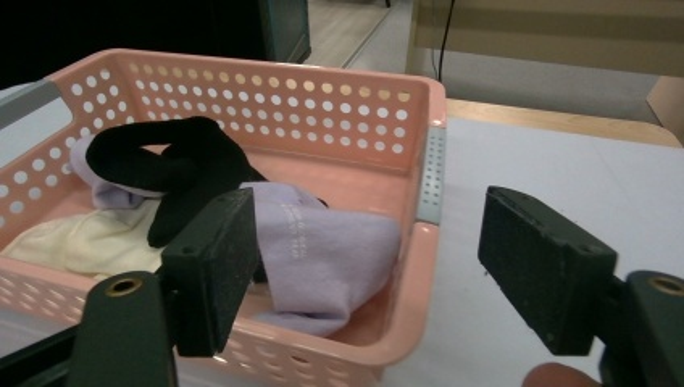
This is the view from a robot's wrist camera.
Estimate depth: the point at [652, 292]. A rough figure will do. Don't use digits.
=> Six centimetres
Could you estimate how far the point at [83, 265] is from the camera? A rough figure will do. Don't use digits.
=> Twenty-two centimetres
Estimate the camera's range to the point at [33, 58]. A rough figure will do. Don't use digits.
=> One hundred ten centimetres
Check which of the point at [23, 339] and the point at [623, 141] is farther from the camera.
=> The point at [623, 141]
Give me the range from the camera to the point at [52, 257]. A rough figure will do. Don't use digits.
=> Twenty-two centimetres
